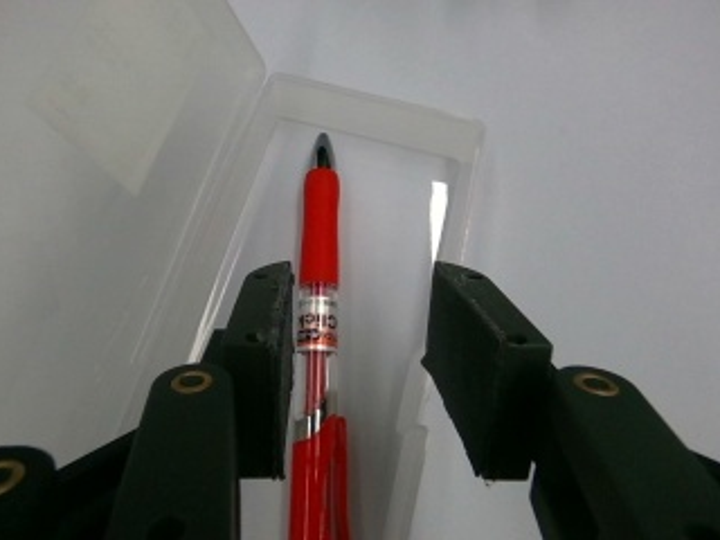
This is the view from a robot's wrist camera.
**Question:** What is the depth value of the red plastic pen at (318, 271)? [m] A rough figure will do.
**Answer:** 0.14

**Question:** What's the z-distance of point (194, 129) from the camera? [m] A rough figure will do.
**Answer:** 0.14

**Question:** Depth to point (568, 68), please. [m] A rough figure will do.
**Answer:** 0.20

